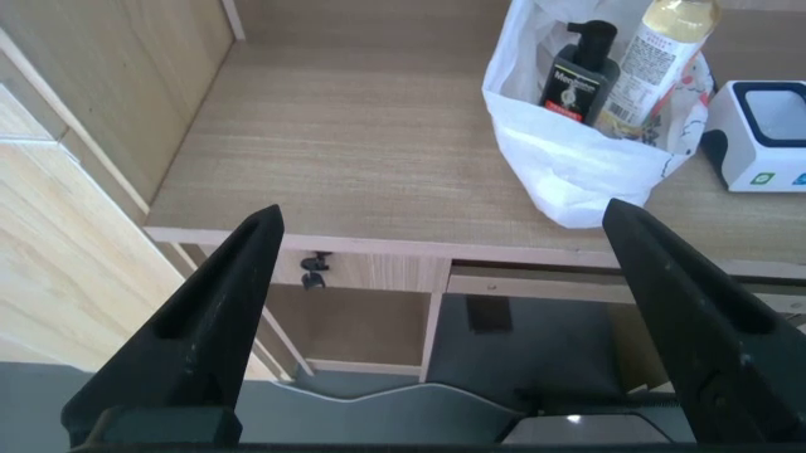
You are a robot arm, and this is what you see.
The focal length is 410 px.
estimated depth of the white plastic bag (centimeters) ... 37.8
